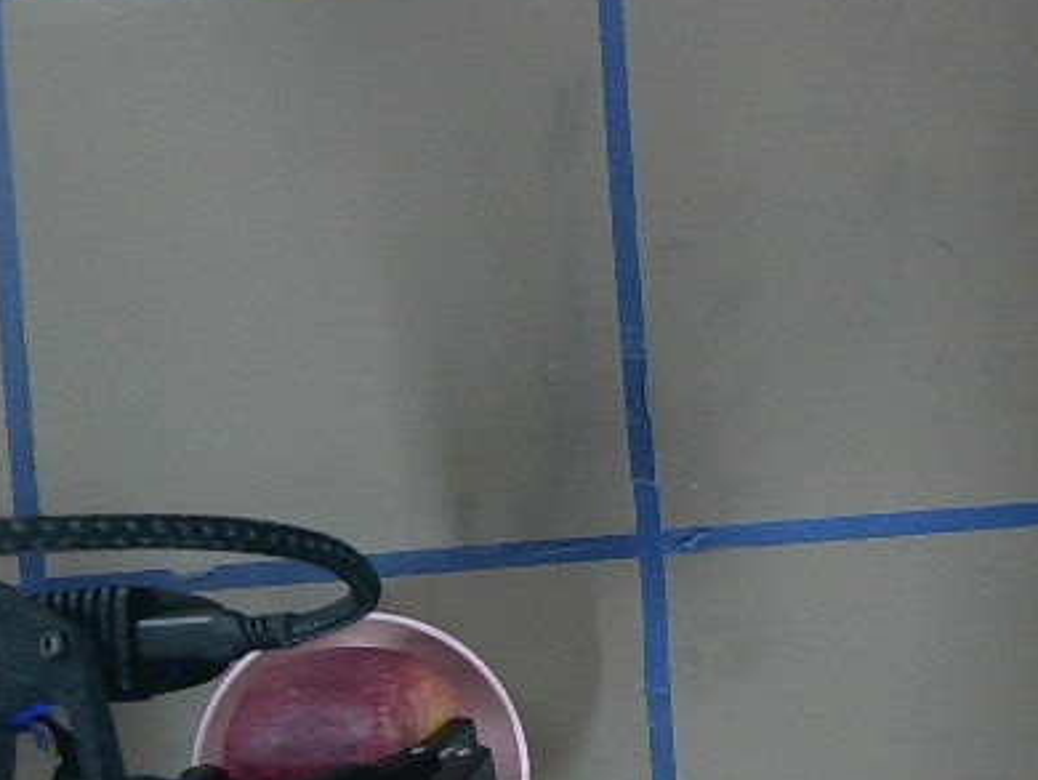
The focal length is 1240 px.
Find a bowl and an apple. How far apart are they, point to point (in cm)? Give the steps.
Bowl: pixel (448, 656), depth ≈ 46.3 cm
Apple: pixel (318, 712), depth ≈ 41.5 cm
Offset in the image plane ≈ 3.7 cm
Depth offset = 46.3 − 41.5 = 4.8 cm
Total distance = √(offset in the image plane² + depth offset²) = √(3.7² + 4.8²) = 6.1 cm
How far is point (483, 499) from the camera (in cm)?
49.4
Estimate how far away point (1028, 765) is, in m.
0.51
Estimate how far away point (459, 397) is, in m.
0.49
